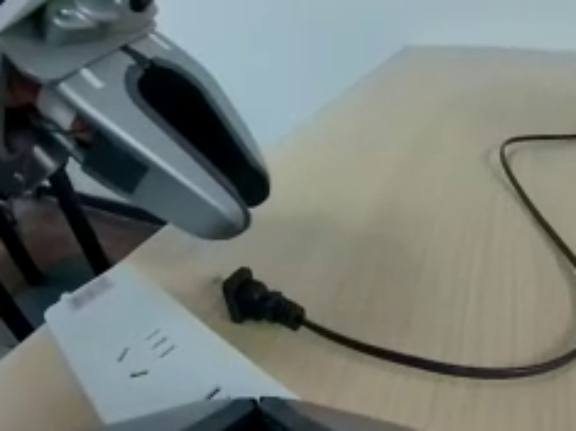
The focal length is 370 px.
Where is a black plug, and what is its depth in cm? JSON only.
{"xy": [248, 302], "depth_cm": 18.7}
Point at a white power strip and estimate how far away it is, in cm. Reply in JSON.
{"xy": [145, 341], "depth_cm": 15.0}
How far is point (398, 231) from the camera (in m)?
0.23
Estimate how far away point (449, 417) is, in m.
0.13
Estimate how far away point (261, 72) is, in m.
1.00
